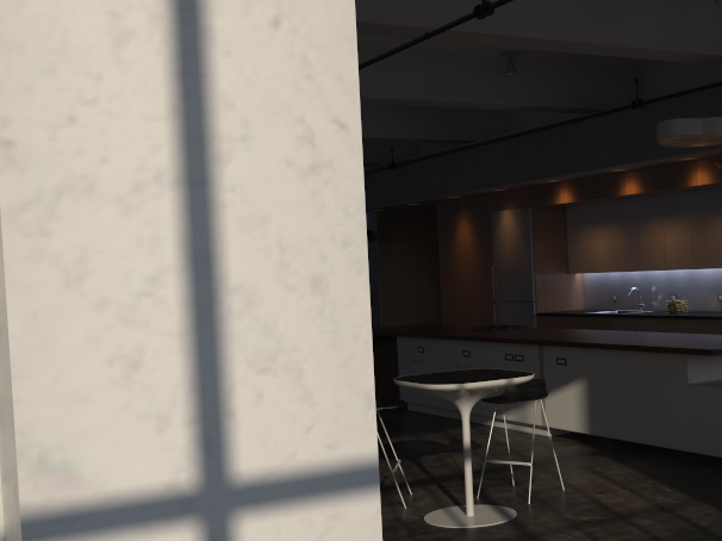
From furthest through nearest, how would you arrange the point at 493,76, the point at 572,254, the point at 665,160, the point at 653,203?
the point at 572,254, the point at 653,203, the point at 493,76, the point at 665,160

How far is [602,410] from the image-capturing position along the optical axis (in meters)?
9.18

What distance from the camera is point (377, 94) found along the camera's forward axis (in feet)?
36.1

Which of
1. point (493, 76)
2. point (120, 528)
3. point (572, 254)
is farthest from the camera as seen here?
point (572, 254)

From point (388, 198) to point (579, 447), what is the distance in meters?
7.74

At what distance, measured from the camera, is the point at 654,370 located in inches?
335

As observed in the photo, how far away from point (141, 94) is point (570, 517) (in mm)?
6055

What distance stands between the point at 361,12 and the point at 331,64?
21.8ft

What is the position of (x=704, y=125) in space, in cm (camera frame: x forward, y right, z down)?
(825, 275, -117)

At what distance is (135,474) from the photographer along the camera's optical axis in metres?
1.17

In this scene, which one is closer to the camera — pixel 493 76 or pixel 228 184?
pixel 228 184

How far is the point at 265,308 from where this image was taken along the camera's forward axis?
4.05ft

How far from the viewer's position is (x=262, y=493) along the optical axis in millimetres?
1227

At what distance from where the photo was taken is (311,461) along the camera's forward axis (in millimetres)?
1252

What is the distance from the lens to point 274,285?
48.8 inches

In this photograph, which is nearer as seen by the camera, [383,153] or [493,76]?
[493,76]

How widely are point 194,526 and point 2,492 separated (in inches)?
8.7

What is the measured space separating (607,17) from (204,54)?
26.2ft

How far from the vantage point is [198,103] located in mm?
1208

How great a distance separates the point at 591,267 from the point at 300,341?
1264 centimetres

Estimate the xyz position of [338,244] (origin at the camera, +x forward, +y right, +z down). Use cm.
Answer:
(127, -3, -3)

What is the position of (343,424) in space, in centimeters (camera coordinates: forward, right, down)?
(127, -2, 18)

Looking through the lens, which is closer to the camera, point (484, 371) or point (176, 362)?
point (176, 362)
